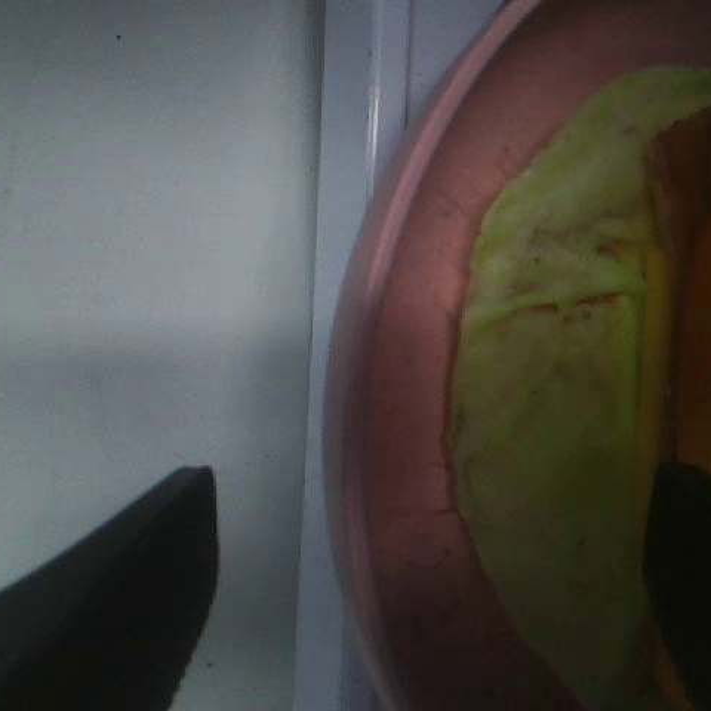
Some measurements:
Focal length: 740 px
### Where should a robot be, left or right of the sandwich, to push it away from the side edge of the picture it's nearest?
right

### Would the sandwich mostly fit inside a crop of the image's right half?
yes

